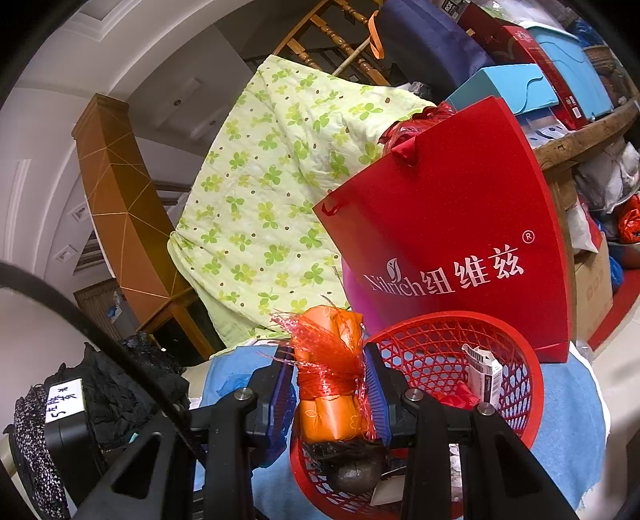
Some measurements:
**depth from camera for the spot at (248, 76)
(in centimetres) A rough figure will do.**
226 centimetres

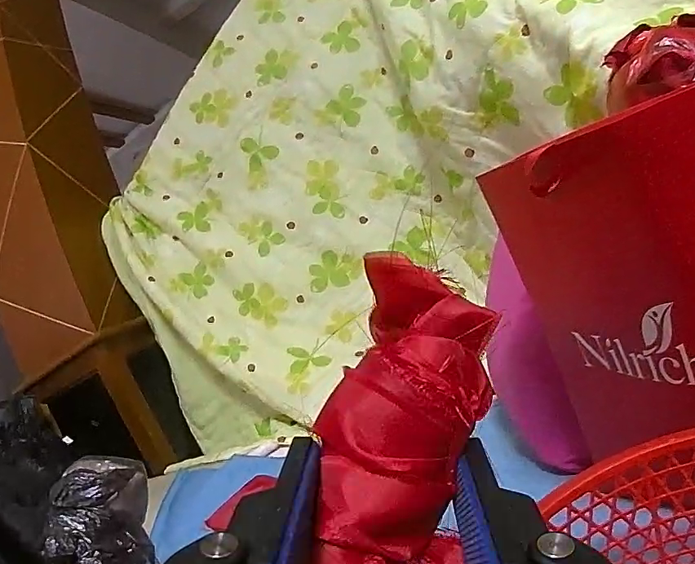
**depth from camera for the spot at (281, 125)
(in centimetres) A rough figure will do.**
124 centimetres

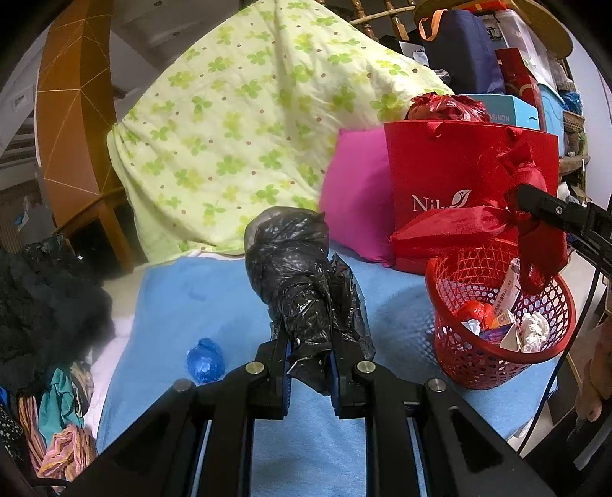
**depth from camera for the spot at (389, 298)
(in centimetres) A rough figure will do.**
47 centimetres

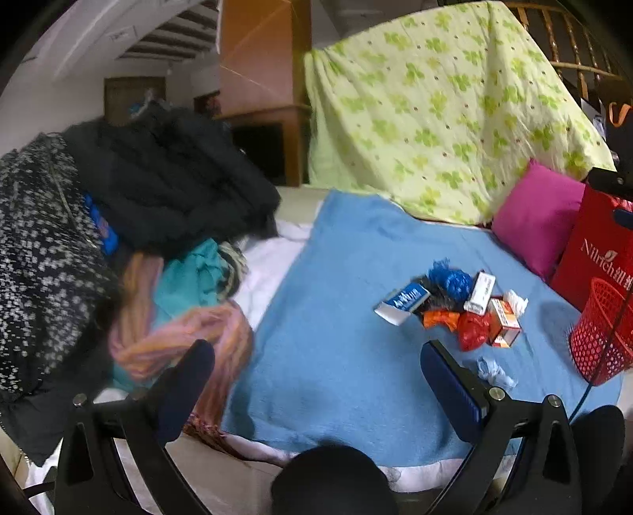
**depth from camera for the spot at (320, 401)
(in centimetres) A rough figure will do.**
32 centimetres

